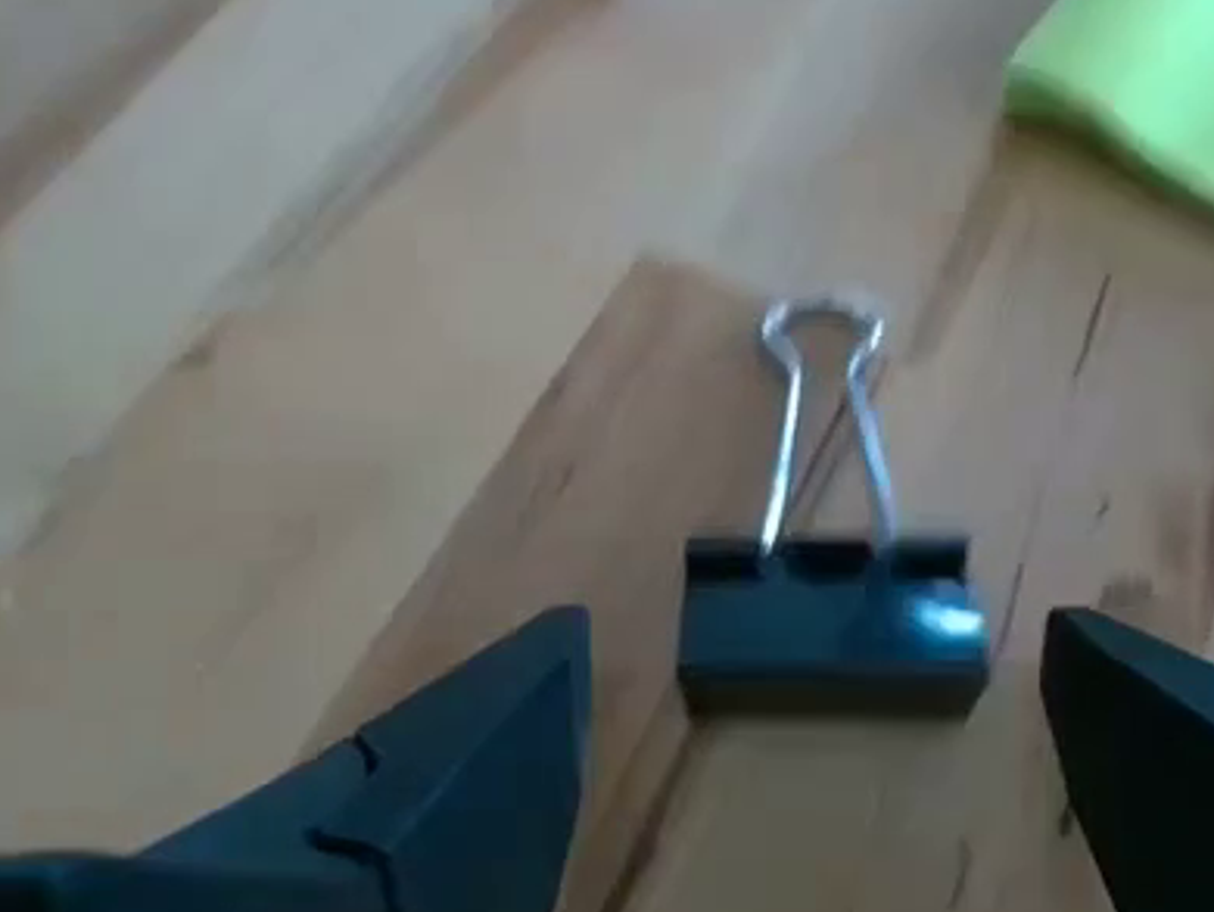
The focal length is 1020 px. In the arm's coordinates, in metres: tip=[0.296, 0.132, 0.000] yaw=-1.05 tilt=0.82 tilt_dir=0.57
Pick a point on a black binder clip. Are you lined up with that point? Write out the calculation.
Black binder clip: at (832, 627)
Going straight down, the gripper lands at: (832, 647)
Gap right in the picture ≈ 0.001 m
Gap up in the picture ≈ 0.003 m
Picture right, in the arm's axes = (cos(yaw), sin(yaw)) = (cos(-1.05), sin(-1.05)) = (0.498, -0.867)
Picture up, in the arm's axes = (-sin(yaw), cos(yaw)) = (0.867, 0.498)
Move = gap right × picture right + gap up × picture up = 0.001 × (0.498, -0.867) + 0.003 × (0.867, 0.498) = (0.003, 0.001) m
New position = tip + move = (0.296, 0.132) + (0.003, 0.001) = (0.299, 0.133) m
Distance to move = √(0.003² + 0.001²) = 0.003 m
Lined up (within 0.02 m)? 0.003 < 0.02, so yes
